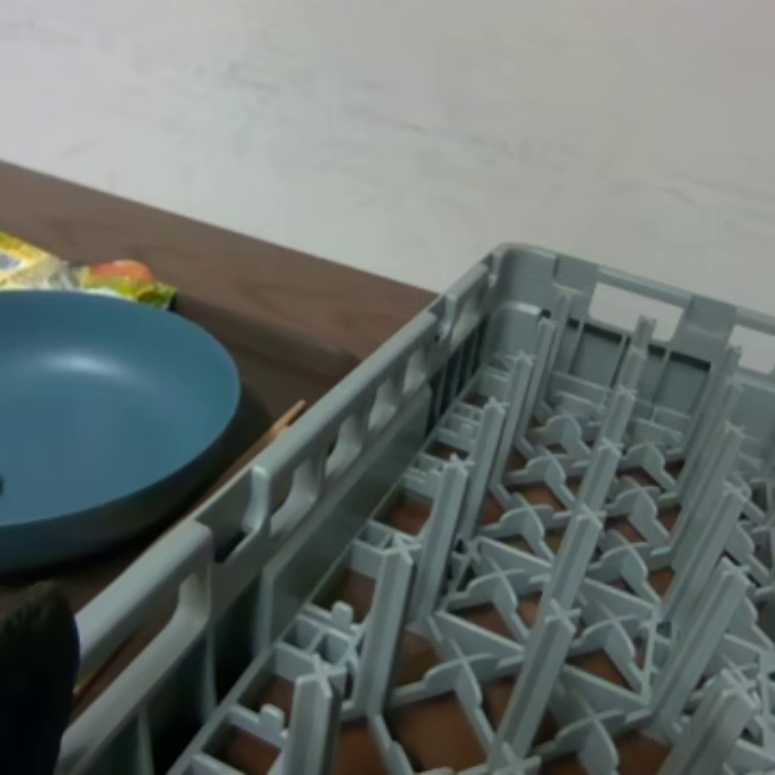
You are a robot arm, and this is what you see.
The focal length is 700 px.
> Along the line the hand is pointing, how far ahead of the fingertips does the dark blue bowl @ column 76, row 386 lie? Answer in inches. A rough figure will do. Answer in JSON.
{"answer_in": 12}
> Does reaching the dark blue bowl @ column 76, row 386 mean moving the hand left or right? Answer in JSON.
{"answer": "left"}
